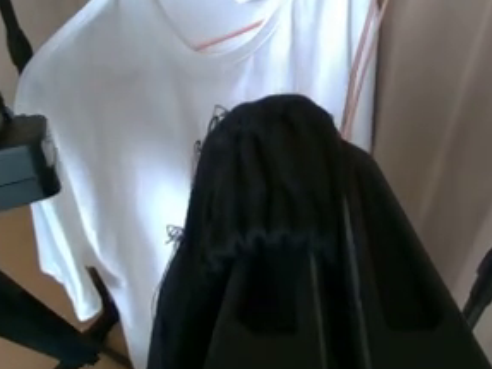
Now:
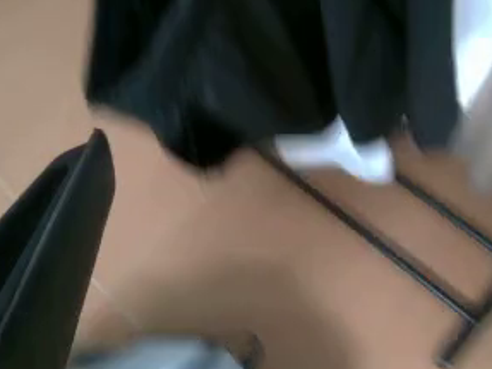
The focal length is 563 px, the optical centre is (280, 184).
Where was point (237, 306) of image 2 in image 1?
out of view
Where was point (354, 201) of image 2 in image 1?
out of view
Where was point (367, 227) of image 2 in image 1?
out of view
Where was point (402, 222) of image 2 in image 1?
out of view
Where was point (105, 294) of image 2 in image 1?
out of view
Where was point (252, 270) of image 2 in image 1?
out of view
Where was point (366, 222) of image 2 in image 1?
out of view
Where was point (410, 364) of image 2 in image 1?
out of view
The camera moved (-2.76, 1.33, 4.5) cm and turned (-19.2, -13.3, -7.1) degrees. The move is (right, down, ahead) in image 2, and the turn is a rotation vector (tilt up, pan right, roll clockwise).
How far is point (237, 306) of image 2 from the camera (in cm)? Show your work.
In image 1: out of view, so can't triangulate
Estimated depth ≈ 126.5 cm
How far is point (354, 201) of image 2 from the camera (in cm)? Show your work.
In image 1: out of view, so can't triangulate
Estimated depth ≈ 134.3 cm
